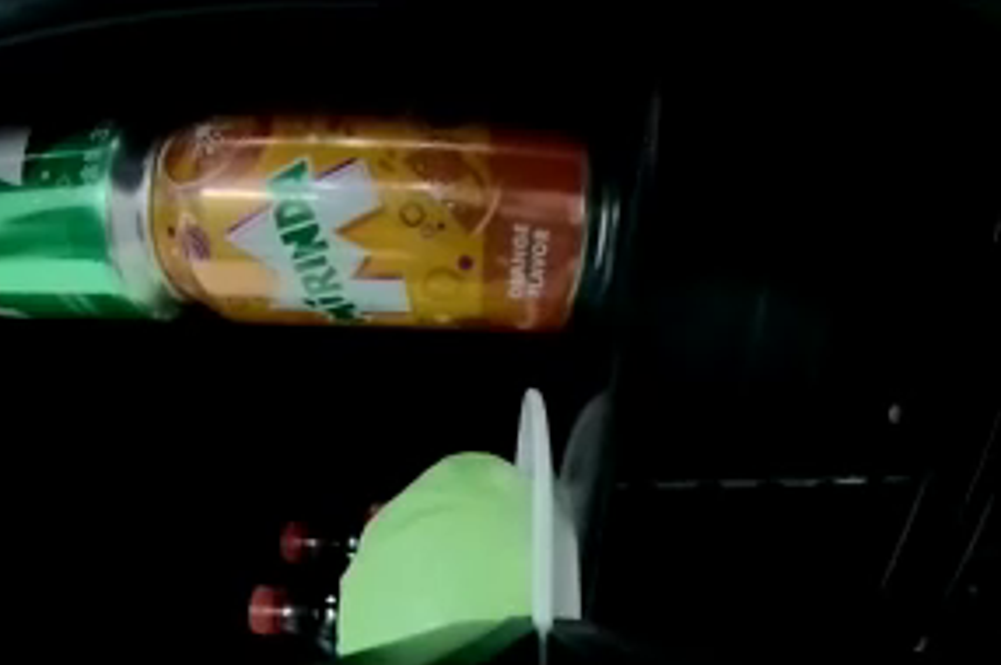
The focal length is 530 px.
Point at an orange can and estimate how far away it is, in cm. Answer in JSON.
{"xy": [372, 222], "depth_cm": 10.5}
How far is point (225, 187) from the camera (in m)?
0.10
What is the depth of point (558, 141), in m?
0.11
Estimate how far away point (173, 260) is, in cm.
10.6
